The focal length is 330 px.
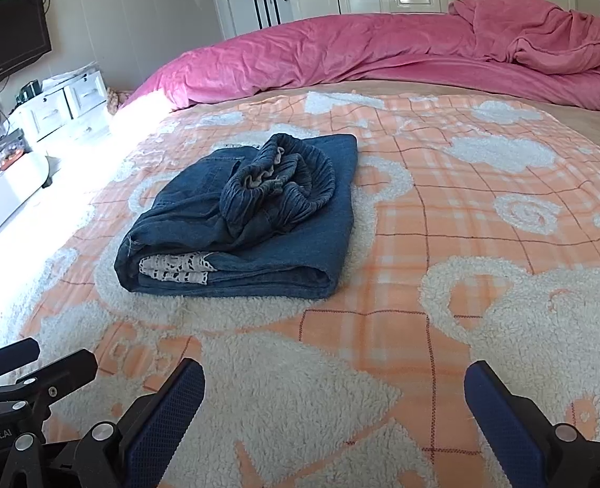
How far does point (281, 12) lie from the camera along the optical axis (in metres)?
2.71

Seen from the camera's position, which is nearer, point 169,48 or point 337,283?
point 337,283

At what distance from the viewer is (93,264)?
0.31 m

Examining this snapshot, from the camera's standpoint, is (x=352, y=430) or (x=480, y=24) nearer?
(x=352, y=430)

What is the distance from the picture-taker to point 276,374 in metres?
0.17

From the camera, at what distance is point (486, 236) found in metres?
0.22

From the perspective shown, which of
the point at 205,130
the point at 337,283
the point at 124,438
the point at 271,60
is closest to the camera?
the point at 124,438

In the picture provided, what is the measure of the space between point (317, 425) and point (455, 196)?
0.751 ft

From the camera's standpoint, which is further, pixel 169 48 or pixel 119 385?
pixel 169 48

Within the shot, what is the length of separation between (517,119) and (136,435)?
22.91 inches

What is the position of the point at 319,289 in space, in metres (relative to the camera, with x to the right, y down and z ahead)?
(0.012, 0.028, 0.201)

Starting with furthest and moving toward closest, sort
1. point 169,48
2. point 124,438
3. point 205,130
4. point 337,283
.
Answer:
point 169,48, point 205,130, point 337,283, point 124,438

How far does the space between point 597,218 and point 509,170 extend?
0.381 feet

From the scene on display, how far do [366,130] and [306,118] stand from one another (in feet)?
0.48

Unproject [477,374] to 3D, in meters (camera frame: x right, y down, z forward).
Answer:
(0.057, 0.042, 0.087)

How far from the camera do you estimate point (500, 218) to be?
0.767 ft

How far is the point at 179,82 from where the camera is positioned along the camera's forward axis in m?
0.86

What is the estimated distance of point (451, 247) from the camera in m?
0.22

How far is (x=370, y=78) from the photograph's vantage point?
0.74m

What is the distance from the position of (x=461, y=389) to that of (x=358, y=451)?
5.8 cm

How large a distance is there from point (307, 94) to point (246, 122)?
0.12 meters

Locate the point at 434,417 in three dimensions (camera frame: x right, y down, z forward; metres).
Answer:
(0.061, 0.080, 0.125)

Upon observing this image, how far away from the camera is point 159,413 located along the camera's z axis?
0.250ft
